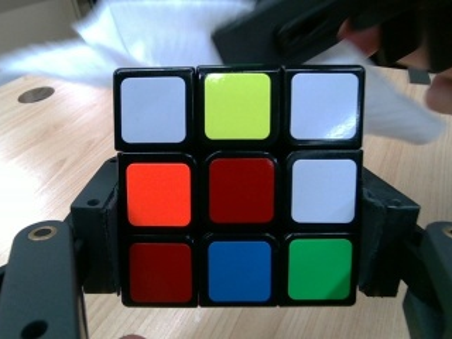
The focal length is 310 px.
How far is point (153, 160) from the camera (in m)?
0.075
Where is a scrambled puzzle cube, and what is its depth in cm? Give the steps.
Pixel: (239, 137)
Edges: (119, 186), (360, 186)
Apparent size = 360 − 119 = 241 px
Real size ≈ 6.0 cm
Distance from the camera = focal length × real size / apparent size = 310 × 6.0 / 241 = 7.7 cm
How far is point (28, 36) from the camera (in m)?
1.519
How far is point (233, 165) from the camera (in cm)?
7.5
